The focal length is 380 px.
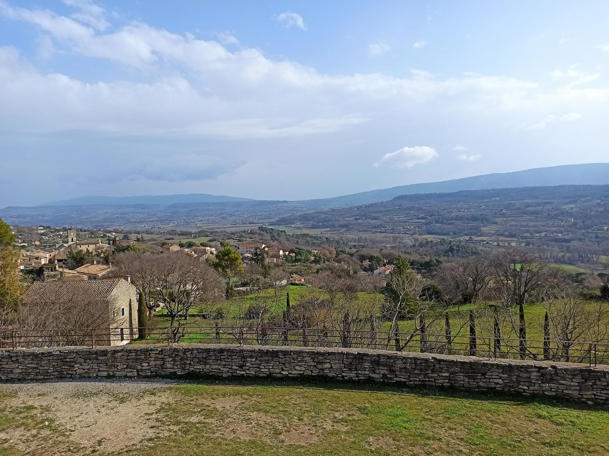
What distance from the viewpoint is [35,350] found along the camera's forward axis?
482 inches

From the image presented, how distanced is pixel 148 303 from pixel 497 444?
30.7 meters

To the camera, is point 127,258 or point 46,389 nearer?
point 46,389

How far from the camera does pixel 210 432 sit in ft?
27.9

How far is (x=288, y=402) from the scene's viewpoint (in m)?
10.1

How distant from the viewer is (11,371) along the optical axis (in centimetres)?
1206

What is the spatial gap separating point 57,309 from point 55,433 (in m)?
11.9

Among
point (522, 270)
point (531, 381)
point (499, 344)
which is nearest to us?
point (531, 381)

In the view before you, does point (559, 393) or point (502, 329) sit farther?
point (502, 329)

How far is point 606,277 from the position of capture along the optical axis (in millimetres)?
44250

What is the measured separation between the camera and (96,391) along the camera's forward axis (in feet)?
35.8

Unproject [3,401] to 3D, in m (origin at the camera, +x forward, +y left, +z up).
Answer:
(10.23, 8.09, -4.66)

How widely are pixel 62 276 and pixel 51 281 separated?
13.1 meters

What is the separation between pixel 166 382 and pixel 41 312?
10970 mm

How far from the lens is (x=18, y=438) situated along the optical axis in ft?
27.4

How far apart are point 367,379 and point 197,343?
226 inches

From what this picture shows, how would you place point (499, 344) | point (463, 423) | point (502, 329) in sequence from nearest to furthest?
point (463, 423), point (499, 344), point (502, 329)

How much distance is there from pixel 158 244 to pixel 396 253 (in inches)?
1892

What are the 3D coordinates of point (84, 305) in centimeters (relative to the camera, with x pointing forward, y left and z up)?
(1900, 1098, -386)

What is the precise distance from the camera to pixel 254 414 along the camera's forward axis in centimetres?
945

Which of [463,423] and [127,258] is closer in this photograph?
[463,423]

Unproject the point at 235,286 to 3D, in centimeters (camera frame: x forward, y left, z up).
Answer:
(4131, 745, -638)

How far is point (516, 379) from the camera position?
1080 cm
